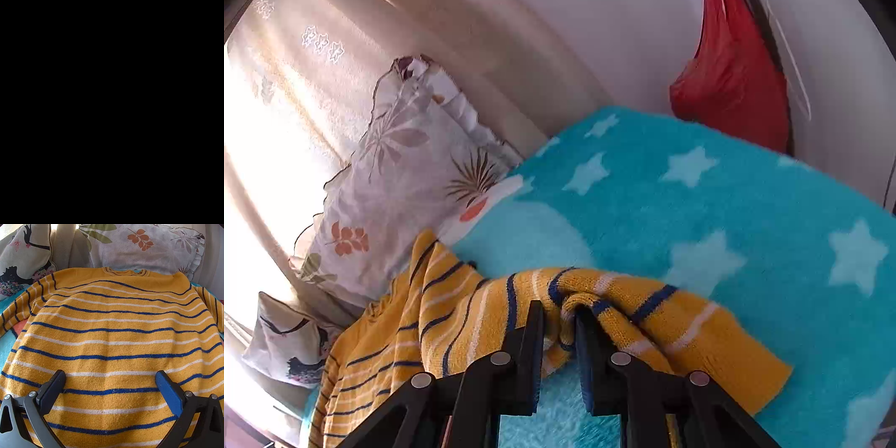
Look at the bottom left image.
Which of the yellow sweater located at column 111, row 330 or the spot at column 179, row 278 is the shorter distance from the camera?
yellow sweater located at column 111, row 330

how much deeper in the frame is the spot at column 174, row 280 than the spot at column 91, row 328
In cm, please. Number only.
11.0

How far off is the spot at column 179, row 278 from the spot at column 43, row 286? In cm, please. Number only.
39.7

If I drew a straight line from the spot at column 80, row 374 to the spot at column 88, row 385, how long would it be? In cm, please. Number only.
1.5

